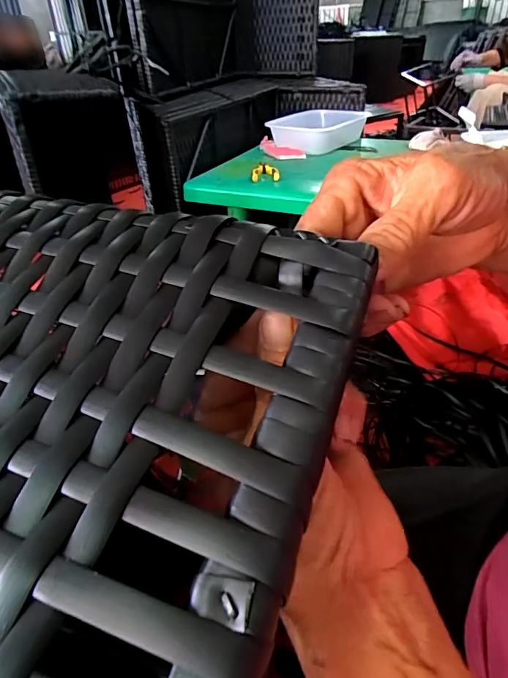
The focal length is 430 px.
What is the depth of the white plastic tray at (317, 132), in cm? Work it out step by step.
Endpoints: (265, 126), (364, 126)
True span ≈ 29.1 cm
Span in pixels = 364 - 265 = 99 px
Distance from the camera = focal length * true span / span in pixels = 430 * 29.1 / 99 = 126.4 cm
